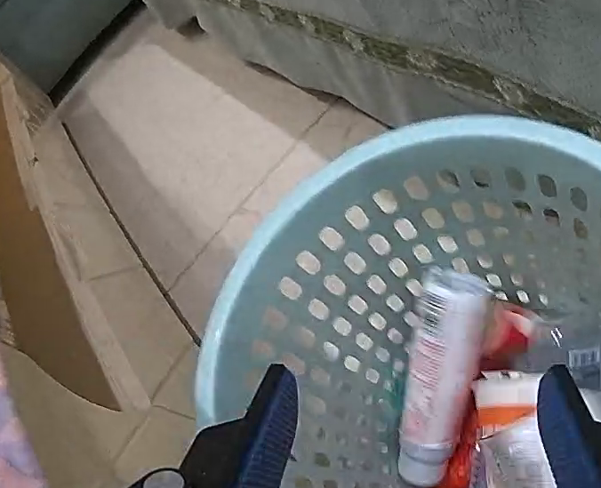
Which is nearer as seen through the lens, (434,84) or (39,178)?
(434,84)

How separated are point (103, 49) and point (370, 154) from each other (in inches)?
50.10

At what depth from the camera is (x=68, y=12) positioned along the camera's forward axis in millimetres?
1208

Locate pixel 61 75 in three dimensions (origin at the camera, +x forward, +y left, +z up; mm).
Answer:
(1312, 651, 434)

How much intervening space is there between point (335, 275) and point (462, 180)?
10.3 cm

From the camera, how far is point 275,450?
0.104 meters

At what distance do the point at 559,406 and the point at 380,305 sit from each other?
29.6cm

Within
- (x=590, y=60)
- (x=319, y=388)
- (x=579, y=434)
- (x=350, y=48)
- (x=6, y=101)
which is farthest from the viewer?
(x=6, y=101)

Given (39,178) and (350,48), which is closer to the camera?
(350,48)

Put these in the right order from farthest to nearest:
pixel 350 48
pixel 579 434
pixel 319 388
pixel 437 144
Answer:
pixel 350 48, pixel 319 388, pixel 437 144, pixel 579 434

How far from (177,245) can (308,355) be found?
0.474 m

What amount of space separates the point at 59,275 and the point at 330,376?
253mm

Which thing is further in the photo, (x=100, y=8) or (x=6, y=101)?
(x=100, y=8)

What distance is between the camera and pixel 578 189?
26.8 centimetres

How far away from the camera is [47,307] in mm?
380

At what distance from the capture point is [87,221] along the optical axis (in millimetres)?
621

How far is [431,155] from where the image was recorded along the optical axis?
308 mm

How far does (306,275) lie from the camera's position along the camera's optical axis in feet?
1.141

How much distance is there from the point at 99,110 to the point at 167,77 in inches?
8.70

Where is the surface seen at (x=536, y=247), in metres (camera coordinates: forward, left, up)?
(0.340, -0.156, -0.002)

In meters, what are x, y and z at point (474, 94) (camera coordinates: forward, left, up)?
(0.397, -0.131, 0.116)

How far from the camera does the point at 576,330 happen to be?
1.182 ft

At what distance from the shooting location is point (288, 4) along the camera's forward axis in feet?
1.675
